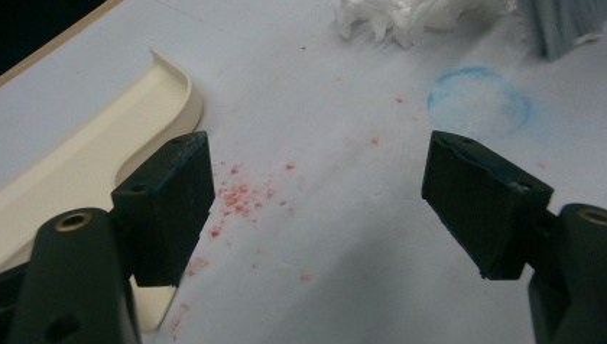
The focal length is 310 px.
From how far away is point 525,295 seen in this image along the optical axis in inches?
4.26

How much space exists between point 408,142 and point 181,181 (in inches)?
4.32

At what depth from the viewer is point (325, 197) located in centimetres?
15.0

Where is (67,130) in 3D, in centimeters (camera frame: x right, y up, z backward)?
(-18.7, 3.3, -24.4)

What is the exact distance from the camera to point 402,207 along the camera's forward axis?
0.137 metres

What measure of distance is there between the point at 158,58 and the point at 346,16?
0.467 feet

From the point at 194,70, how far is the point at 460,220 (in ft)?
0.712

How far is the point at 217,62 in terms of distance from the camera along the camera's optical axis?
9.24 inches

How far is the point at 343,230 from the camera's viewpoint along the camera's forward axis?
5.45 inches

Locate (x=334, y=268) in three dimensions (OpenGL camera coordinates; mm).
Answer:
(13, -40, -131)

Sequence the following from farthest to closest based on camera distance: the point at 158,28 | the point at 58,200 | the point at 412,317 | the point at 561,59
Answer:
the point at 158,28 → the point at 58,200 → the point at 561,59 → the point at 412,317

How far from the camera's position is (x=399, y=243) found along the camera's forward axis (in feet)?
0.423

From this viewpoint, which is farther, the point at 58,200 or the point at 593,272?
the point at 58,200

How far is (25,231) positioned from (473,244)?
0.810 feet

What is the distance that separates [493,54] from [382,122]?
0.071 meters

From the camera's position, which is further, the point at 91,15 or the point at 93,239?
the point at 91,15

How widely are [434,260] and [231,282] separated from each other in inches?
3.40

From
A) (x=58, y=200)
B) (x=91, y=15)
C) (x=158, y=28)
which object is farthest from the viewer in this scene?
(x=91, y=15)

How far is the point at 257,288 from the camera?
13.5 centimetres

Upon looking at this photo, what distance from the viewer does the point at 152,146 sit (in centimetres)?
18.0

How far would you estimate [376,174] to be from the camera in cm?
14.9

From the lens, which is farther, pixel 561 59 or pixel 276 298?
pixel 561 59

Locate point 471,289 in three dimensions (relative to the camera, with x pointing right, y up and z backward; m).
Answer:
(0.061, -0.043, -0.113)
